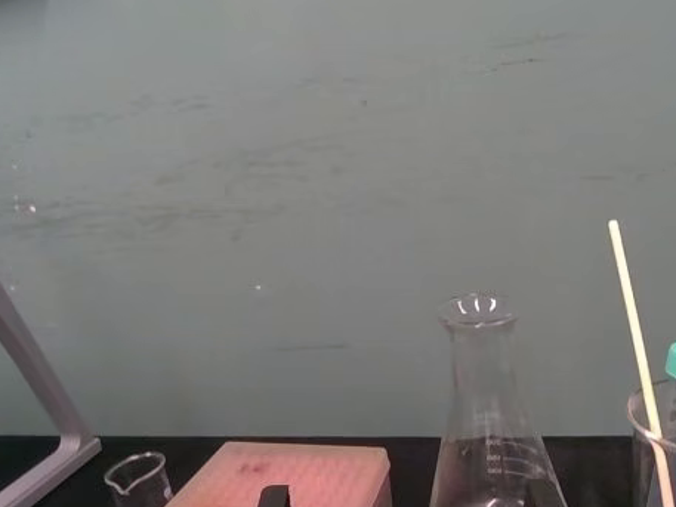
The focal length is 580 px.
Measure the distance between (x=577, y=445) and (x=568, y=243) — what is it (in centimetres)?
28.7

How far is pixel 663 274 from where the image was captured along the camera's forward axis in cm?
60.9

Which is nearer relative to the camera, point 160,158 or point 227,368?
point 160,158

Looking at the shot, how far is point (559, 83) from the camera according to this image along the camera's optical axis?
59.7cm

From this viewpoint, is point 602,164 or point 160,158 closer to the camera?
point 602,164

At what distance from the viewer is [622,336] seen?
2.094 ft

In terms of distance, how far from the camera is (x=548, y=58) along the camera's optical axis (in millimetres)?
595

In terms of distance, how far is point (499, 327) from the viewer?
275 millimetres

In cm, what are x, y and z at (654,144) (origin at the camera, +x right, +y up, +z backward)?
(32.3, 11.2, -58.3)

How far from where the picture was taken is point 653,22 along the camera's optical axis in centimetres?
55.9

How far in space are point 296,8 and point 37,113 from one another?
15.04 inches

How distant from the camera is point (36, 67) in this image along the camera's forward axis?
0.779m

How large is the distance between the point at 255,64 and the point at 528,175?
0.335m

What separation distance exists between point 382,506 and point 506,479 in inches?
3.38

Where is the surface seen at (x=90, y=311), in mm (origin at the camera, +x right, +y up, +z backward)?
(-357, -85, -860)

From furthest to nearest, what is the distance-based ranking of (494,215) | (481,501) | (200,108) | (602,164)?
(200,108) > (494,215) > (602,164) > (481,501)

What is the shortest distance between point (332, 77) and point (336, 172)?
0.105m

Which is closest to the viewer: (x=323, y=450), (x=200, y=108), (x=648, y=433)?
(x=648, y=433)

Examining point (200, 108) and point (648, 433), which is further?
point (200, 108)

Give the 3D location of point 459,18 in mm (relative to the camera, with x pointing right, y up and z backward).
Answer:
(126, 242, -613)

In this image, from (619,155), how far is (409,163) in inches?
8.75

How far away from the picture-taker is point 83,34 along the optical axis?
2.452ft

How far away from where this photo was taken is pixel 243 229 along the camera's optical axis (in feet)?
2.464
